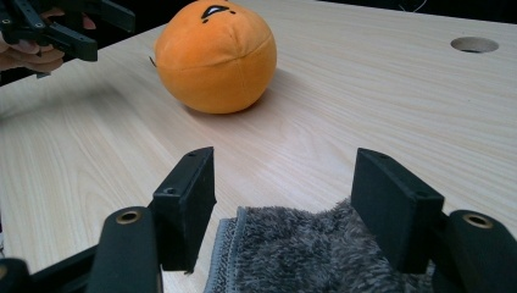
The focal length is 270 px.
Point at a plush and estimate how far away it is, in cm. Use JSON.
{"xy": [213, 45], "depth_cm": 23.0}
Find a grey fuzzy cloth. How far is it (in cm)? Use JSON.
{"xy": [288, 250], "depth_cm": 13.8}
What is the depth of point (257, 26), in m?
0.243
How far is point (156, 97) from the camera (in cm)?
35.3
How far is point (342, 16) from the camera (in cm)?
47.6
